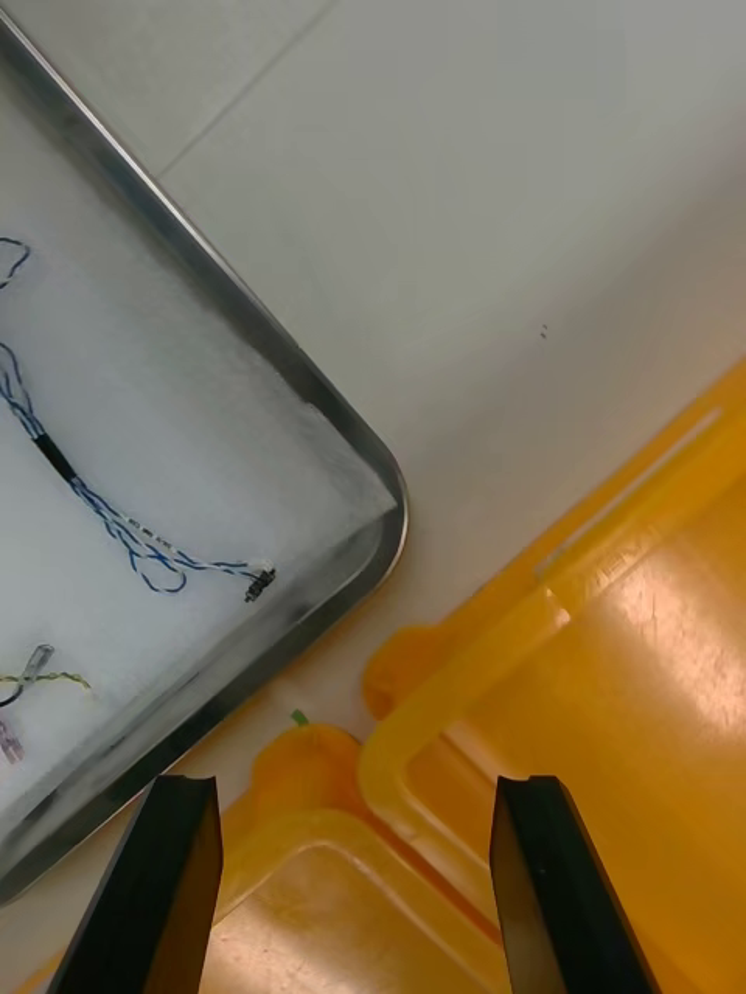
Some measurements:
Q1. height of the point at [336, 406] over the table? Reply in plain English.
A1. It's 1.2 inches up.

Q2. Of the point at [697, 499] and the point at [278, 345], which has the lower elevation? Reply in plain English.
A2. It's the point at [278, 345].

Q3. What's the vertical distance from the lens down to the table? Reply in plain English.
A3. It's 9.5 inches up.

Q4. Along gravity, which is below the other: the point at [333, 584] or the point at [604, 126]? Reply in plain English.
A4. It's the point at [604, 126].

